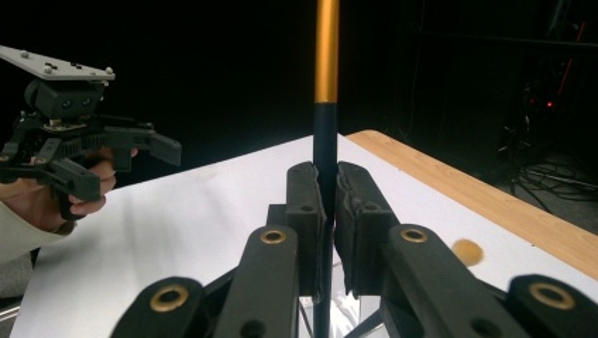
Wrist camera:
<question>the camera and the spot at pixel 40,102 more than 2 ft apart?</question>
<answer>nope</answer>
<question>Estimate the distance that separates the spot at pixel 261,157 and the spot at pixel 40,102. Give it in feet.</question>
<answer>approximately 1.1 ft</answer>
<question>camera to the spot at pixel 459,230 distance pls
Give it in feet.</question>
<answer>approximately 1.2 ft</answer>
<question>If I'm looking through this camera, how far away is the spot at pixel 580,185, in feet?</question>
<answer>approximately 5.2 ft</answer>
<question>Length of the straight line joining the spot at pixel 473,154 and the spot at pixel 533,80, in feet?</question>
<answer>approximately 1.7 ft</answer>
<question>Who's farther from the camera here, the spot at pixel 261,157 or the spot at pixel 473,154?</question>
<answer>the spot at pixel 473,154</answer>
